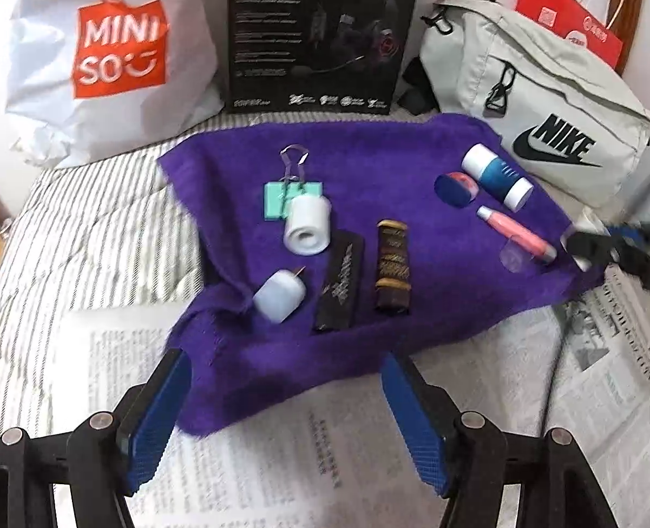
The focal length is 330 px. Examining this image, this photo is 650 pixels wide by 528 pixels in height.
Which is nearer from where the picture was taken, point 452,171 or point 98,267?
point 98,267

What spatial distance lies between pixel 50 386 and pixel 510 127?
1.653 feet

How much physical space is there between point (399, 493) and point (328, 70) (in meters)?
0.40

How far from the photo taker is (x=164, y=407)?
0.265ft

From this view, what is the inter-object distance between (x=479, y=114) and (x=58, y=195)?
474 mm

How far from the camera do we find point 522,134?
13.31 inches

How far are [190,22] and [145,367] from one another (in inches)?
10.99

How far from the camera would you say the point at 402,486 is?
14.6 cm

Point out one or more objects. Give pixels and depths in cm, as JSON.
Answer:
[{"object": "white cylinder", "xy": [308, 225], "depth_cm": 21.1}, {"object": "white Miniso bag", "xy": [113, 44], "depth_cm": 18.3}, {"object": "black headset box", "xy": [319, 17], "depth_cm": 28.3}, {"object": "black bar", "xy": [341, 287], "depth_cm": 20.2}, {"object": "brown bar", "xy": [392, 271], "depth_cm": 21.8}, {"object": "striped sheet", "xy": [86, 217], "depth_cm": 23.1}]

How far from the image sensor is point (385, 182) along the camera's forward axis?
298 mm

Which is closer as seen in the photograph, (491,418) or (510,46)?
(491,418)

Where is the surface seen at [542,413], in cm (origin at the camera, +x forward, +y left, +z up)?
(17.9, -15.5, -10.1)

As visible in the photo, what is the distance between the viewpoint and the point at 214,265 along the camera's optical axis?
0.18 m

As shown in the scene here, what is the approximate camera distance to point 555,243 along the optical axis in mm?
276

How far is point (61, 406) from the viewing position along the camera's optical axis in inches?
5.30

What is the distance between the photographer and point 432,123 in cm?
33.1

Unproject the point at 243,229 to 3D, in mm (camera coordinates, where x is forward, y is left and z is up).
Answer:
(235, 59, 25)

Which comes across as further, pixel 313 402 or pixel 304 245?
pixel 304 245
